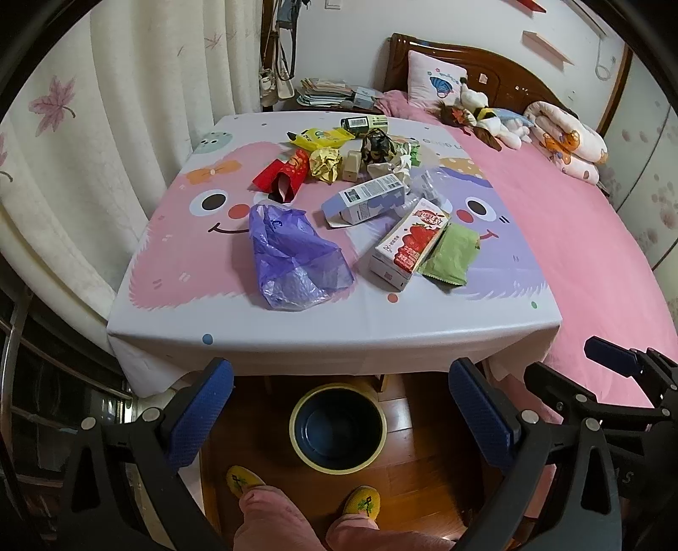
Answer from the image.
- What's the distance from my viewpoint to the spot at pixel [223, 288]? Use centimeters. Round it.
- 28 cm.
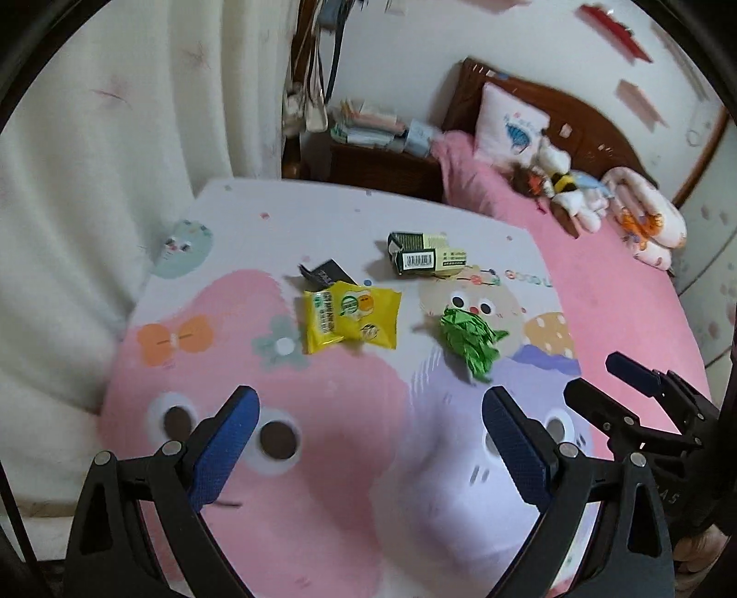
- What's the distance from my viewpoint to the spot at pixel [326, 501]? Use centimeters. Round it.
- 22 cm.
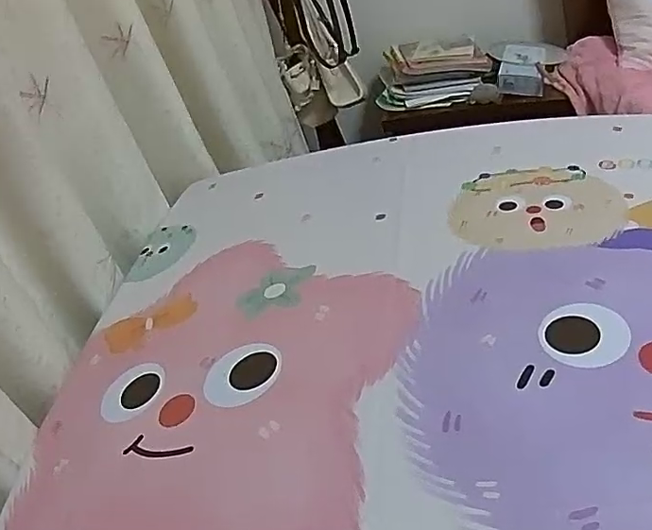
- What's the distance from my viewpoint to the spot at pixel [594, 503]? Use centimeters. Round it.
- 27 cm.
